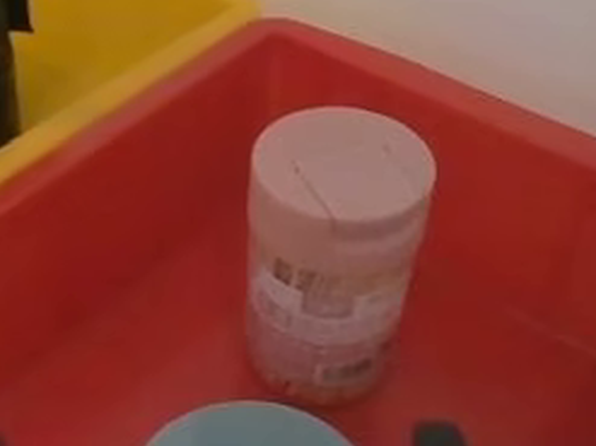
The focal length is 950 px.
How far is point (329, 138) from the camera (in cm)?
25.6
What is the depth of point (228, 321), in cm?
31.4
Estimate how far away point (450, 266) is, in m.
0.320
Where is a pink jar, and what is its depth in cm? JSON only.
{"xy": [343, 179], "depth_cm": 24.6}
